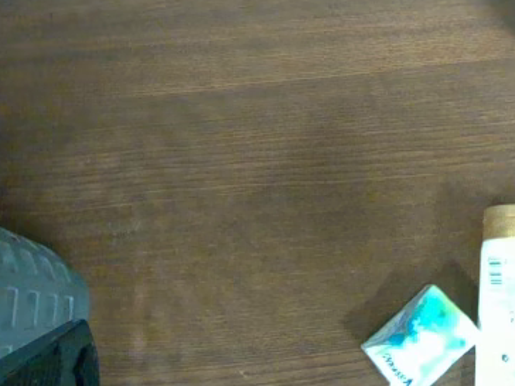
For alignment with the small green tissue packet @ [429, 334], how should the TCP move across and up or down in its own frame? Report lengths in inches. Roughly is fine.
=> The gripper should go 3 inches right and 7 inches down.
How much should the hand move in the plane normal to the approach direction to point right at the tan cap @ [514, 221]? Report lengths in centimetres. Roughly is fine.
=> Aligning the claw with the tan cap @ [514, 221] in the end effector's frame takes 14 centimetres right and 11 centimetres down.
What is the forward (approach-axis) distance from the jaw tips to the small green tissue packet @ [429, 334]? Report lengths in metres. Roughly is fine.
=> Roughly 0.18 metres.
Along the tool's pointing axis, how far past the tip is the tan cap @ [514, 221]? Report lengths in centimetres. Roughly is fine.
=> 23 centimetres more.
